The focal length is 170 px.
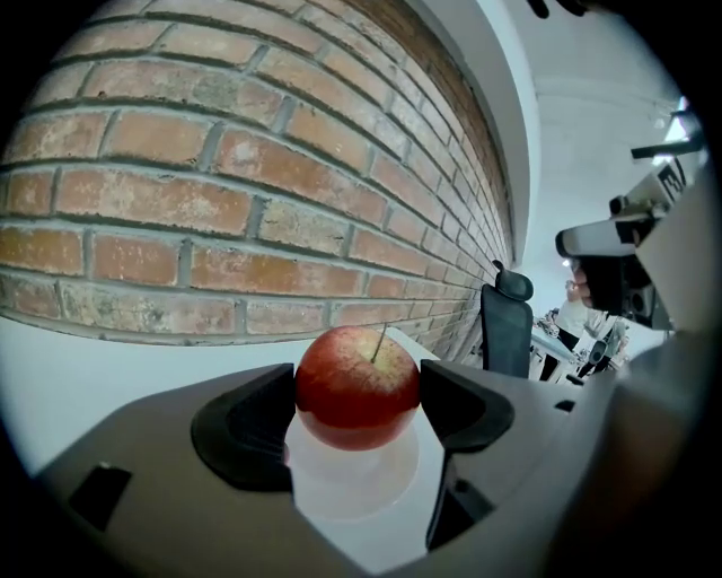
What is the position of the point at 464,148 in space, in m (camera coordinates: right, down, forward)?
(0.263, -0.351, 0.321)

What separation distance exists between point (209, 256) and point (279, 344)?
0.137 meters

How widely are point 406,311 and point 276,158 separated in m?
0.376

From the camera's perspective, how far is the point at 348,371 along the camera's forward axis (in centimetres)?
6.8

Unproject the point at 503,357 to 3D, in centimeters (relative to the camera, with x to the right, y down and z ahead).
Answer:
(61.5, 30.4, 57.3)

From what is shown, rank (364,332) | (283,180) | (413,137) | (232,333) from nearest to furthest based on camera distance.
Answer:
(364,332) → (283,180) → (232,333) → (413,137)

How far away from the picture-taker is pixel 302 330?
0.233m

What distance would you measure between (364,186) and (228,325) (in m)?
0.243

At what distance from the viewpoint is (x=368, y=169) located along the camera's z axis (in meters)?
0.203

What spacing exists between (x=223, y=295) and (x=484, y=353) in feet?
2.620

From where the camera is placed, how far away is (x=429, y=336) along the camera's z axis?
58.1cm

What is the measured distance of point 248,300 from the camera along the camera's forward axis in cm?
17.2

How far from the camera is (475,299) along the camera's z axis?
0.892 meters

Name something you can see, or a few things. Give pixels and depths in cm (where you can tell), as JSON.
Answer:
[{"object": "red apple", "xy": [358, 387], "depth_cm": 6.6}, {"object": "small white plate", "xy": [351, 483]}]

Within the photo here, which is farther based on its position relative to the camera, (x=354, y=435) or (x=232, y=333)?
(x=232, y=333)

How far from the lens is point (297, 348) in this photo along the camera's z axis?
21.6cm

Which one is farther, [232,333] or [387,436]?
[232,333]

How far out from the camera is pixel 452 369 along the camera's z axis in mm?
66
